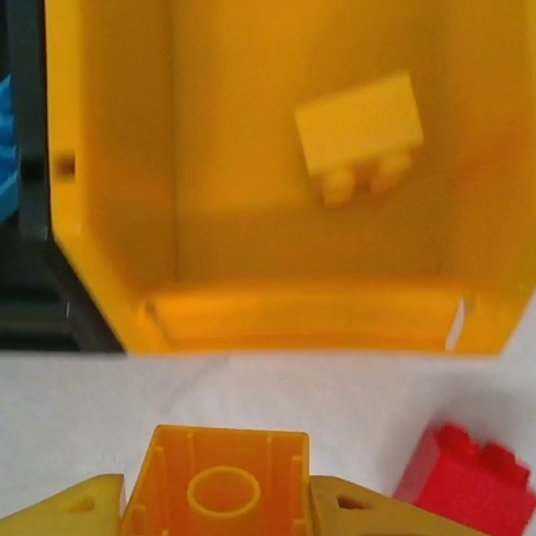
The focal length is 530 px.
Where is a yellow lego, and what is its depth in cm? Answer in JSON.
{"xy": [361, 132], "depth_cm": 14.6}
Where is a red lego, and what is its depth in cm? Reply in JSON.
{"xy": [469, 482], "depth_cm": 16.4}
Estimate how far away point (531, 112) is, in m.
0.114
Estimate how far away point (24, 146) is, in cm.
13.8
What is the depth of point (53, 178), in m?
0.136
